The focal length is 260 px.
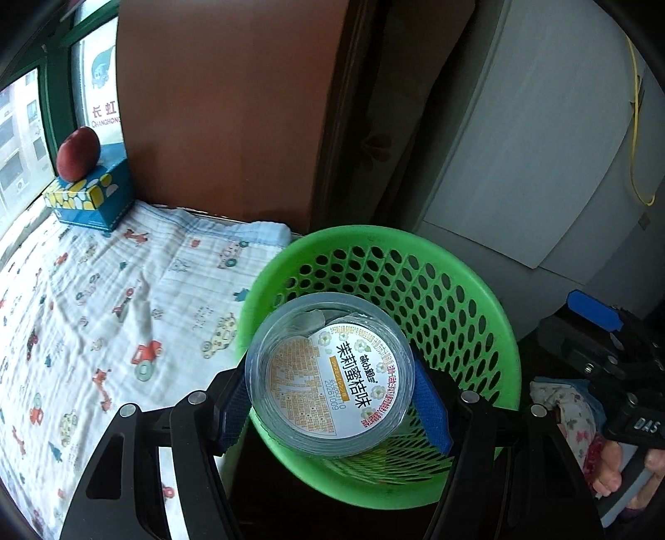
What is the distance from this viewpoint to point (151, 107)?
198 mm

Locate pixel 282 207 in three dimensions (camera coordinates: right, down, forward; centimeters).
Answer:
(-6.1, -9.1, 30.0)

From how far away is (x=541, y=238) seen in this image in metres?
0.459

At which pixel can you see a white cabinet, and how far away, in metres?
[518,145], 0.330 metres

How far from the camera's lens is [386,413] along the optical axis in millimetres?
92

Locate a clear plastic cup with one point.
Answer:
(331, 374)

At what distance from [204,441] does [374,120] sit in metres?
0.574

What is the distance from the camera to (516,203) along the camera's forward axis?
1.384ft

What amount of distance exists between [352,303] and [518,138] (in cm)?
47.9

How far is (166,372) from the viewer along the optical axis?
0.189 meters

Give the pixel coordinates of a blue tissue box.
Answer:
[88,195]

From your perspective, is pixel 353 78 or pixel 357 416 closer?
pixel 357 416

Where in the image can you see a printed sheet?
(83, 290)

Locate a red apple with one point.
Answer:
(79, 153)

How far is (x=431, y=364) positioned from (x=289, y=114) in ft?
1.178

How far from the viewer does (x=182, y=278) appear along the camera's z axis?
0.254 meters

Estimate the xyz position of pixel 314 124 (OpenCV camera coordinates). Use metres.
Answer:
(-0.017, -0.154, 0.214)

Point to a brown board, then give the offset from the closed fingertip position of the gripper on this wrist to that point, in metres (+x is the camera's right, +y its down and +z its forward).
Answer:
(228, 103), offset (-0.107, -0.221, 0.071)

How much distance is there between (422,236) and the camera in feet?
1.854

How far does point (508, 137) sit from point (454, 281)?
0.322 metres

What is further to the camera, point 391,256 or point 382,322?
point 391,256

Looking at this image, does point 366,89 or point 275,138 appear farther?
point 366,89

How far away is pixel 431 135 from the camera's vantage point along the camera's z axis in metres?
0.494
